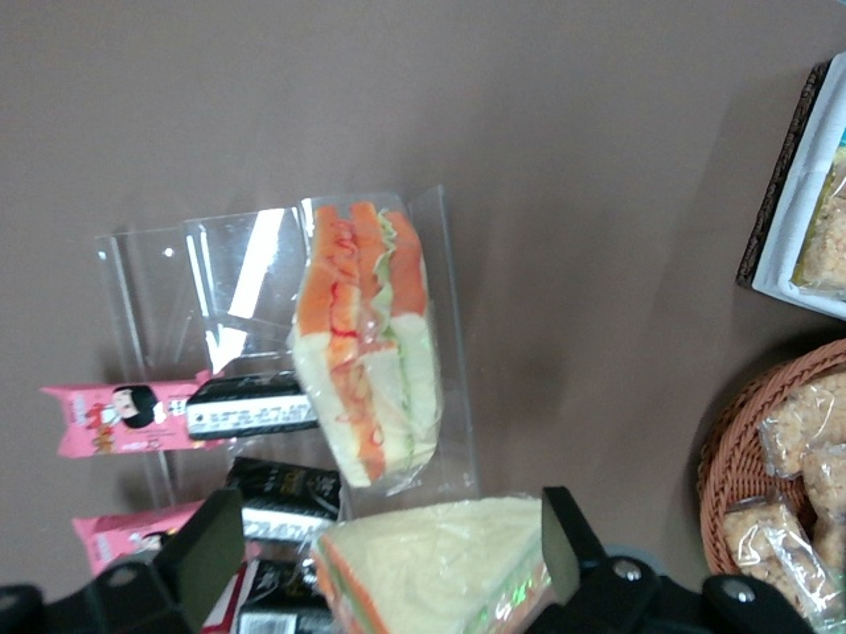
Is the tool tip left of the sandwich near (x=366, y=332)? No.
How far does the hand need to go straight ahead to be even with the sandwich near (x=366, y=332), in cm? Around 5.3 cm.
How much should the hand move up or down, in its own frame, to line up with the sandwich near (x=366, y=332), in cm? Up by 4.1 cm.
